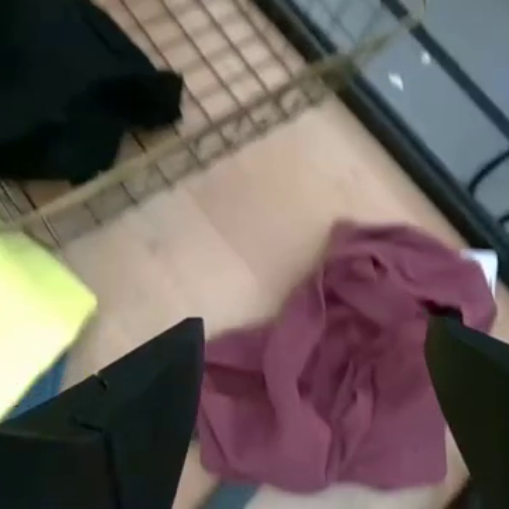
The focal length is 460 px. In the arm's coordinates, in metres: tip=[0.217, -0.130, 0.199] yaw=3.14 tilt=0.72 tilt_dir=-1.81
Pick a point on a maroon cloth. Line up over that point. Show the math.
Maroon cloth: at (359, 369)
Spot straight below the gripper: (224, 384)
Offset right in the picture ~ 0.086 m
Offset up in the picture ~ 0.009 m
Picture right, in the arm's axes = (cos(yaw), sin(yaw)) = (cos(3.14), sin(3.14)) = (-1.000, 0.002)
Picture up, in the arm's axes = (-sin(yaw), cos(yaw)) = (-0.002, -1.000)
Move = offset right * picture right + offset up * picture up = 0.086 * (-1.000, 0.002) + 0.009 * (-0.002, -1.000) = (-0.086, -0.009) m
Goal = tip + move = (0.217, -0.130) + (-0.086, -0.009) = (0.131, -0.139) m
Length of the move = sqrt((-0.086)**2 + (-0.009)**2) = 0.086 m
Lined up already (within 0.02 m)? 0.086 >= 0.02, so no
